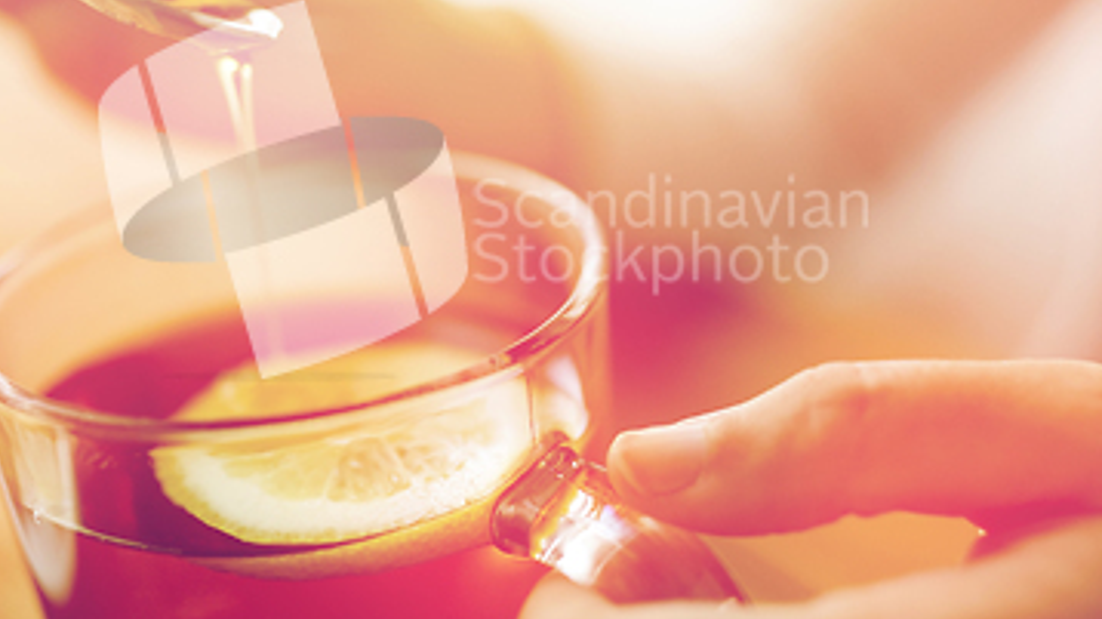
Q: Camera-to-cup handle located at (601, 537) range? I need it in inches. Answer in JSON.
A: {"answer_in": 5.7}
